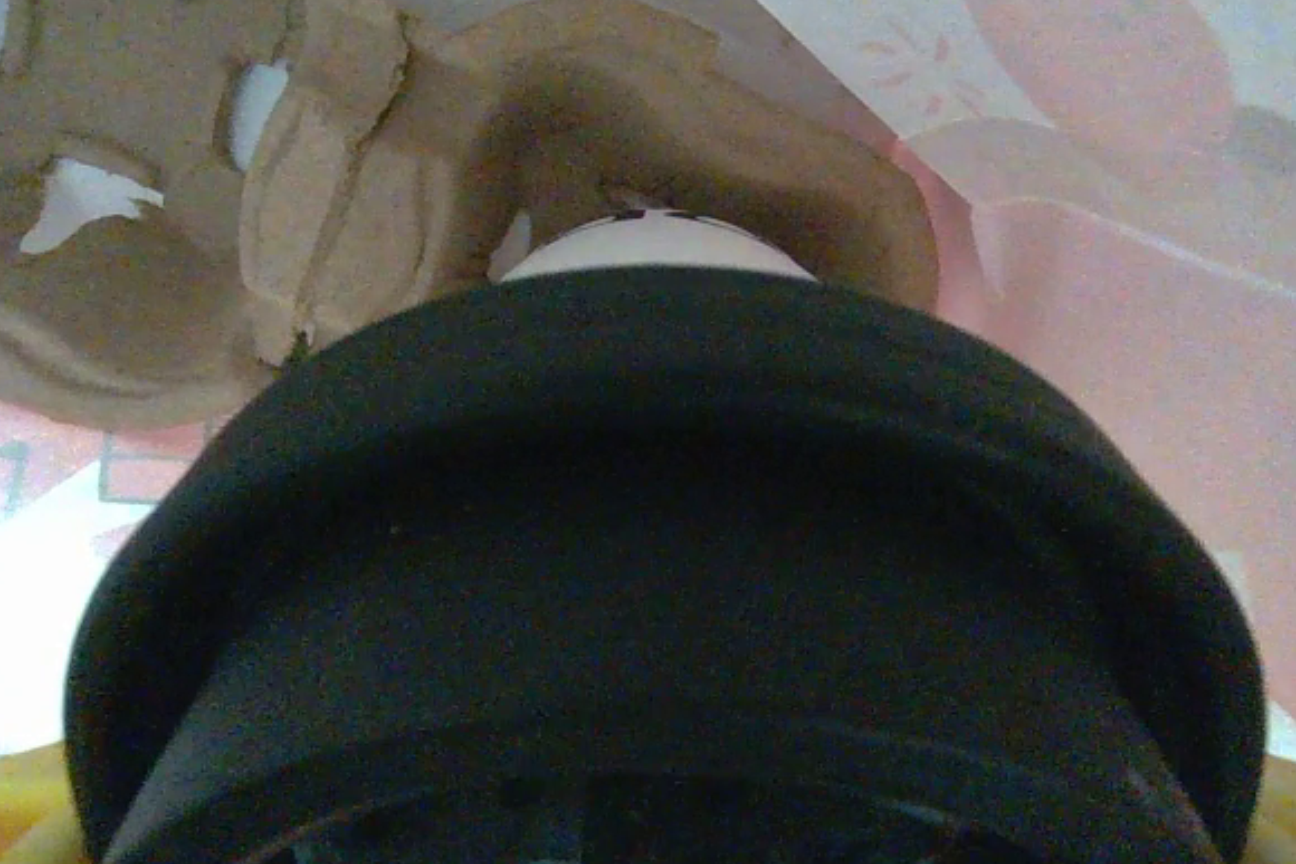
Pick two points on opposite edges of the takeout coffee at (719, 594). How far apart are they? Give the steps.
True span: about 7.7 cm
Endpoints: (94, 594), (1232, 594)
Apparent span = 1232 - 94 = 1138 px
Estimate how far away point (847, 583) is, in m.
0.049
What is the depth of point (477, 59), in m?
0.164
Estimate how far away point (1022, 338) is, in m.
0.208
